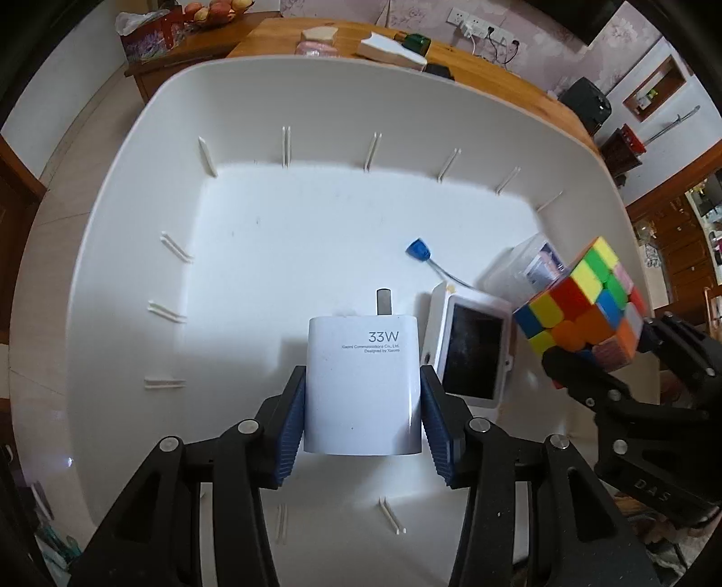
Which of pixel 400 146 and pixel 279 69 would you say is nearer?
pixel 279 69

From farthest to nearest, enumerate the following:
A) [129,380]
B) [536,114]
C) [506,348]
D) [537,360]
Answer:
[536,114] > [537,360] > [506,348] > [129,380]

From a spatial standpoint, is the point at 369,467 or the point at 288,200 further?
the point at 288,200

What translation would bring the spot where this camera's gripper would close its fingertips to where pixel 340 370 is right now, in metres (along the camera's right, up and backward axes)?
(-0.008, 0.009, 0.029)

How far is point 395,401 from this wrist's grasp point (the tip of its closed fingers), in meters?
0.035

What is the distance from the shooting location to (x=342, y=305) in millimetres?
158

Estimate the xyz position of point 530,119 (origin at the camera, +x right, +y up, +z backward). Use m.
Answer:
(0.103, 0.111, -0.119)

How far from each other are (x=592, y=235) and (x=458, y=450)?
0.742 ft

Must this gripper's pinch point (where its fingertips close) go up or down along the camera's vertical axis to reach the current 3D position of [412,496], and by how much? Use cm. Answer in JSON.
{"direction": "down", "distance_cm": 8.3}

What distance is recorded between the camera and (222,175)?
0.160 m

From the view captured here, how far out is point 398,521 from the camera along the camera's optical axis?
12.9cm

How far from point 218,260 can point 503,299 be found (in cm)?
18.4

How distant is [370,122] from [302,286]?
4.05 inches

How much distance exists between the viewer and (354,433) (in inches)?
3.70

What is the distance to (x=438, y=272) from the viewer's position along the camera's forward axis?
176 mm

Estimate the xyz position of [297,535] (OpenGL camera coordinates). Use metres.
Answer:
(-0.037, -0.134, -0.114)

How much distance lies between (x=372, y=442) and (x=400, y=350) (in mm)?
37

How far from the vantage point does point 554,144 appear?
0.135 metres

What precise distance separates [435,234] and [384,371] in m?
0.116

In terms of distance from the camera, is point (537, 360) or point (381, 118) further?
point (537, 360)

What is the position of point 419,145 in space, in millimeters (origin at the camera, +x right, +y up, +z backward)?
(37, 100, -155)

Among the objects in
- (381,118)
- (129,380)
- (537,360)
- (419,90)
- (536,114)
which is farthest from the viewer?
(536,114)

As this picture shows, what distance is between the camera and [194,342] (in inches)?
5.29

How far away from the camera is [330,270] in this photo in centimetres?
16.1

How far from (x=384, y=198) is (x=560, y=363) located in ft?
0.495

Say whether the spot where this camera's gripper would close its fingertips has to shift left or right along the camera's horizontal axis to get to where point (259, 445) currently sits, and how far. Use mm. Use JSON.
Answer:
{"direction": "left", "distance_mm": 31}

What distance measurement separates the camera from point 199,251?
14.5cm
